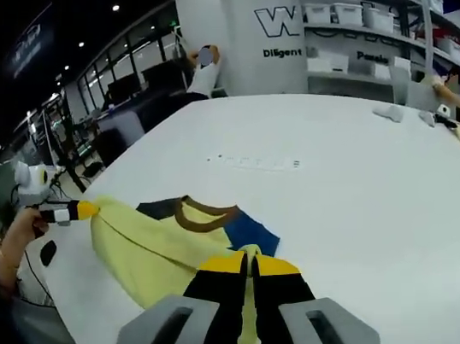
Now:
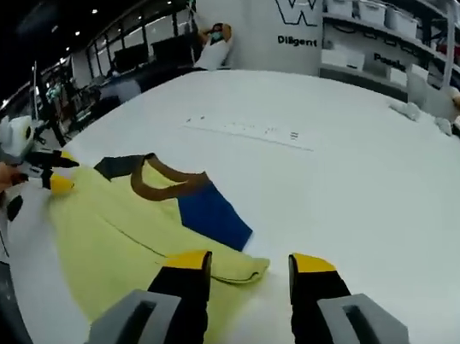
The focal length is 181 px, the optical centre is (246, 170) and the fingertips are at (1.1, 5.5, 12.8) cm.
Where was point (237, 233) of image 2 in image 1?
[269, 244]
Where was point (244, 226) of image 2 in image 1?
[273, 237]
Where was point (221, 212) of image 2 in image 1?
[257, 232]
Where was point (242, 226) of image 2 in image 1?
[272, 238]
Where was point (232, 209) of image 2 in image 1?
[264, 228]
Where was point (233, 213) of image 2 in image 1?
[265, 231]
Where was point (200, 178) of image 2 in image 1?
[234, 210]
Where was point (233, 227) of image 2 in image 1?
[266, 240]
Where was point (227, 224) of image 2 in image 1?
[262, 239]
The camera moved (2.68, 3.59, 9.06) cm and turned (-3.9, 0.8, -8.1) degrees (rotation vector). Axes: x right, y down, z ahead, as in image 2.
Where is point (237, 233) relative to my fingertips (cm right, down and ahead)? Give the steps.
In image 1: (269, 244)
Lens distortion: too large to triangulate
Depth ~ 16.8 cm
Right of the camera ~ -0.9 cm
Down from the camera ~ 6.1 cm
Offset = (right, down, depth) - fingertips = (-0.9, 6.1, 16.8) - (1.1, 5.5, 12.8) = (-2.0, 0.6, 4.0) cm
Between the fingers? no
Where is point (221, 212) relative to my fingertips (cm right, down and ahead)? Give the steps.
In image 1: (257, 232)
Lens distortion: small
Corrected for the turn = (257, 232) rotated by (3.9, -0.8, 8.1) degrees = (246, 219)
Parallax in x = 246 - 221 = 25 px
Pixels from centre = 246 - 246 = 0 px
Depth = (focal length * move right - pixels from centre * move ahead) / parallax = (181 * 2.68 - 0 * 9.06) / 25 = (485.08 - 0) / 25 = 485.08 / 25 = 19.4 cm
Right of the camera = (x - centre x) * depth / focal length = (221 - 246) * 19.4 / 181 = -2.7 cm
Down from the camera = (y - centre y) * depth / focal length = (212 - 170) * 19.4 / 181 = 4.5 cm
Offset = (right, down, depth) - fingertips = (-2.7, 4.5, 19.4) - (1.1, 5.5, 12.8) = (-3.8, -1.0, 6.6) cm
Between the fingers? no
